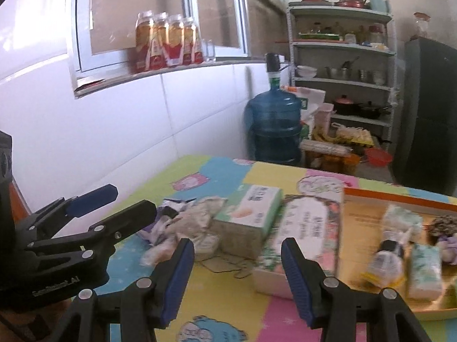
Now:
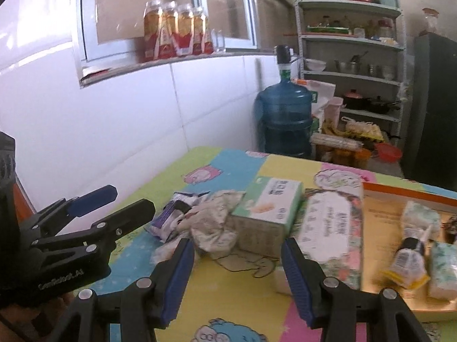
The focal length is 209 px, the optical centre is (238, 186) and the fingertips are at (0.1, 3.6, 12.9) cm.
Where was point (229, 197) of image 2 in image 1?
[212, 203]
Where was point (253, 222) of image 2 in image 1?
[233, 226]
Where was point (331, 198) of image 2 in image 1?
[308, 204]
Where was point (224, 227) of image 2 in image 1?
[207, 231]
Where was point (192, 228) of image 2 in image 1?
[178, 232]
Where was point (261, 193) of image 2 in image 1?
[241, 199]
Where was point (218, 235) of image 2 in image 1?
[201, 238]
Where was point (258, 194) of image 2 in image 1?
[239, 200]
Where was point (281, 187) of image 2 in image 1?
[260, 193]
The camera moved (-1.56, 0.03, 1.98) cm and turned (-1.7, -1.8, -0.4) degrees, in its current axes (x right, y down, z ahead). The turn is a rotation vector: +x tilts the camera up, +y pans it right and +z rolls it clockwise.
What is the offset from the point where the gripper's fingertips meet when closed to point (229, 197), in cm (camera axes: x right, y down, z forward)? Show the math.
Match in image 1: (212, 203)
Lens distortion: too large to triangulate
Depth by eye: about 25.5 cm
Right of the camera = (x - centre x) * depth / focal length = (229 - 238) * 25.5 / 209 = -1.1 cm
Down from the camera = (y - centre y) * depth / focal length = (197 - 186) * 25.5 / 209 = 1.3 cm
From the fingertips = (right, down, depth) - fingertips = (-1.1, 1.3, 25.5) - (0.1, 3.6, 12.9) = (-1.2, -2.3, 12.6) cm
Between the fingers? no
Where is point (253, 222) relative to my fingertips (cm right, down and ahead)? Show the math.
Match in image 1: (233, 226)
Lens distortion: small
Without the rotation = (233, 226) rotated by (1.7, 1.8, 0.4) degrees = (239, 220)
Parallax in x = 239 - 253 = -14 px
Pixels from centre = 239 - 238 = 1 px
Depth = (focal length * move right - pixels from centre * move ahead) / parallax = (209 * (-1.56) - 1 * 1.98) / (-14) = (-326.04 - 1.98) / (-14) = -328.02 / (-14) = 23.4 cm
Right of the camera = (x - centre x) * depth / focal length = (253 - 238) * 23.4 / 209 = 1.7 cm
Down from the camera = (y - centre y) * depth / focal length = (222 - 186) * 23.4 / 209 = 4.0 cm
From the fingertips = (right, down, depth) - fingertips = (1.7, 4.0, 23.4) - (0.1, 3.6, 12.9) = (1.6, 0.4, 10.5) cm
Between the fingers? no
